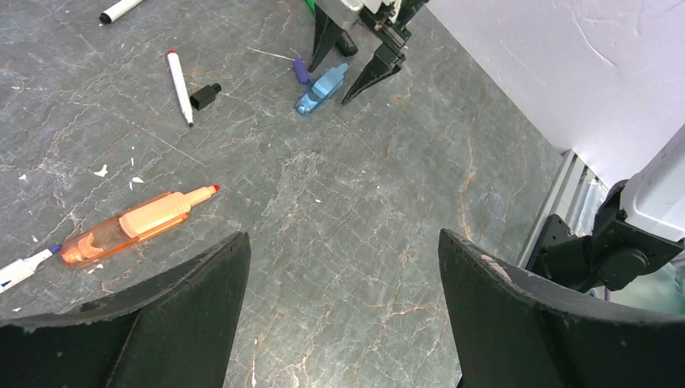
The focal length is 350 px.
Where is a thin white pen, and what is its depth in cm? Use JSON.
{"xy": [110, 15], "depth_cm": 32.4}
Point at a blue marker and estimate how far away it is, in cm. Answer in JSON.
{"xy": [321, 89], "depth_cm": 40.4}
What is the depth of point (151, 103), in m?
0.315
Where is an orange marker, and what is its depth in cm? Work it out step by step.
Position in the image: (162, 213)
Edges: (134, 208), (148, 238)
Apparent size = sqrt((148 - 134)^2 + (238 - 208)^2) = 33 px
Real size ≈ 2.5 cm
Depth = focal length * real size / apparent size = 350 * 2.5 / 33 = 26.5 cm
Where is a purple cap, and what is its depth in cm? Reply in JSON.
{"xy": [298, 65], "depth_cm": 41.1}
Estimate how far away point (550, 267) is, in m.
0.446
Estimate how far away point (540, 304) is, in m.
0.073
